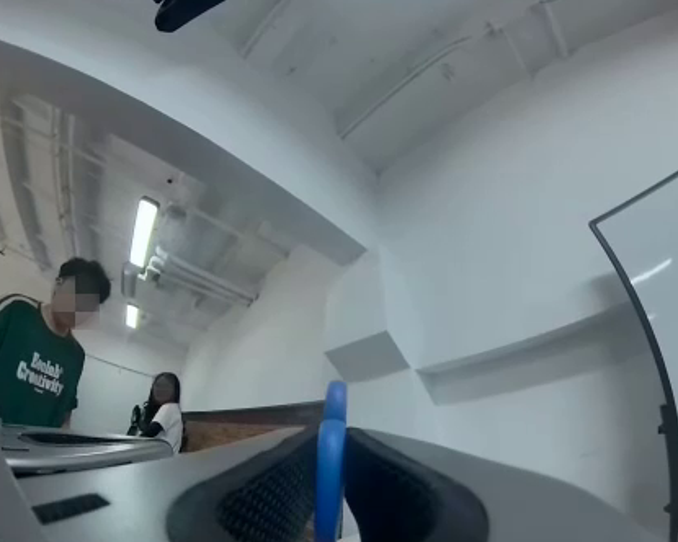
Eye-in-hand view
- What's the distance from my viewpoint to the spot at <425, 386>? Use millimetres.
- About 980mm from the camera.
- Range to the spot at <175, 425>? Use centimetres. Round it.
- The camera is 122cm from the spot at <175, 425>.
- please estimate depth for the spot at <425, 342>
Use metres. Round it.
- 1.01m, roughly.
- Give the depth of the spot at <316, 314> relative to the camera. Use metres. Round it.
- About 1.83m.
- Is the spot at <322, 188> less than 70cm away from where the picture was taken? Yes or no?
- No.
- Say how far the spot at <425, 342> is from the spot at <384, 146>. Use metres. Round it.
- Approximately 1.53m.
